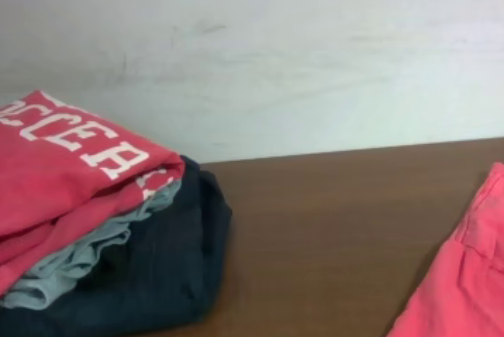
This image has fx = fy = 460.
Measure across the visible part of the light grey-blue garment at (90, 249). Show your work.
Actual size ≈ 17.8 cm
Edges: (10, 307), (178, 188)
Size in the image = √((178 - 10)² + (307 - 188)²) = 206 px
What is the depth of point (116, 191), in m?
0.376
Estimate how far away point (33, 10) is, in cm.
51.8
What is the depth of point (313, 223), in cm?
47.4
